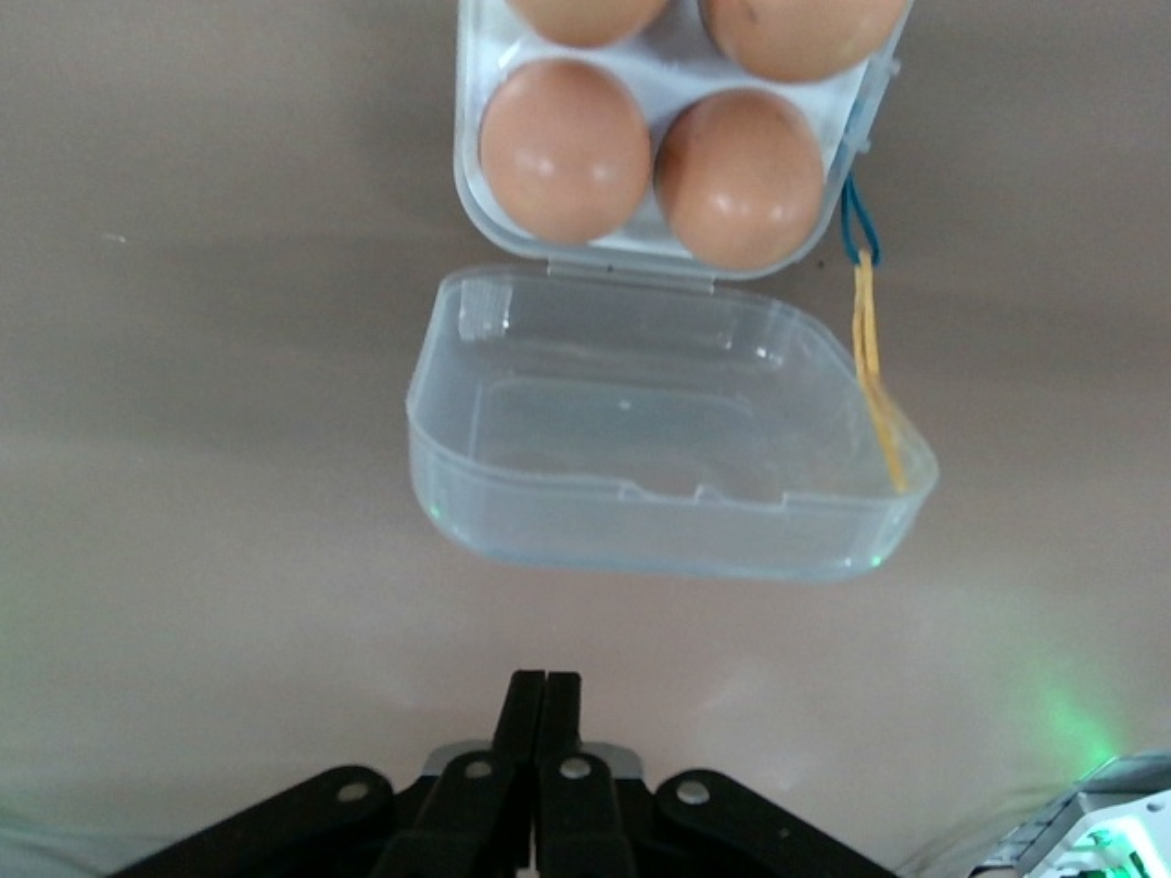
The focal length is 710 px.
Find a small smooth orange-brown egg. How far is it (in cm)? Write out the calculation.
Location: (787, 41)
Endpoints: (714, 41), (884, 41)
Size in pixels = 884 - 714 = 170 px
Real size ~ 3.4 cm
Depth = focal length * real size / size in pixels = 710 * 3.4 / 170 = 14.2 cm
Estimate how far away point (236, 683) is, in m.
0.36
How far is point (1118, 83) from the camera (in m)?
0.21
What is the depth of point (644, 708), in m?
0.41
